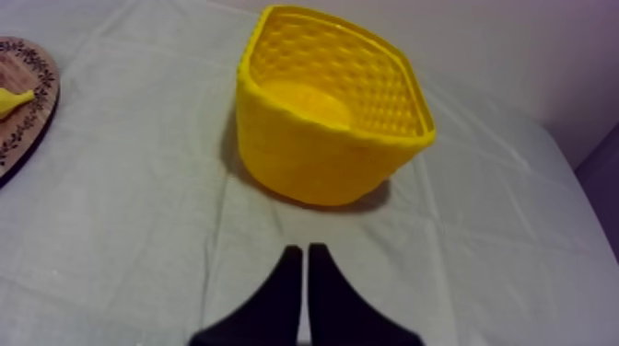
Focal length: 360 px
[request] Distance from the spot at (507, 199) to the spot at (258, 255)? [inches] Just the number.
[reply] 14.3
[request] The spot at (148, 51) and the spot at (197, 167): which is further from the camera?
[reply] spot at (148, 51)
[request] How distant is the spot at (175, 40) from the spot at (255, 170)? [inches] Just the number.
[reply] 10.3
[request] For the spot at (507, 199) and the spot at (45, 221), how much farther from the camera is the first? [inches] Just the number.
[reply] 9.4
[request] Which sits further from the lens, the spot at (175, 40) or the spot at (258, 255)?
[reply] spot at (175, 40)
